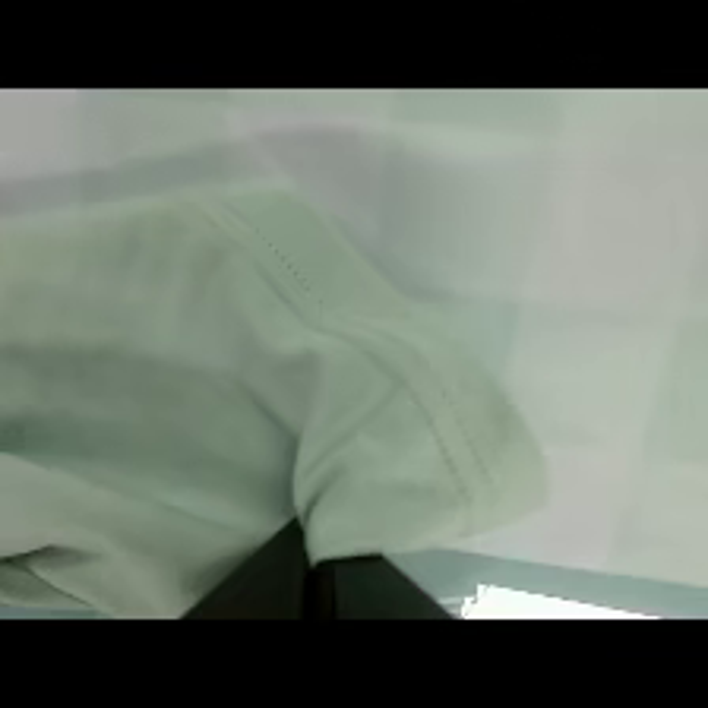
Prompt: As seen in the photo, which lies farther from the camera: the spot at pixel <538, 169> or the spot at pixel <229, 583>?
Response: the spot at pixel <538, 169>

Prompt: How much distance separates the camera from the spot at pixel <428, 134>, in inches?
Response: 7 inches

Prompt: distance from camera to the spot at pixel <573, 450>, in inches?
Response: 8 inches

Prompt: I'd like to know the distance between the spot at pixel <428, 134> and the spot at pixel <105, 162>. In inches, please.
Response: 3 inches

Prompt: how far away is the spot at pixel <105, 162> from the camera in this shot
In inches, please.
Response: 8 inches

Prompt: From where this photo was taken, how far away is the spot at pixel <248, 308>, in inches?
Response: 8 inches

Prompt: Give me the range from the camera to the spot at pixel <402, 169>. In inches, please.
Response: 7 inches

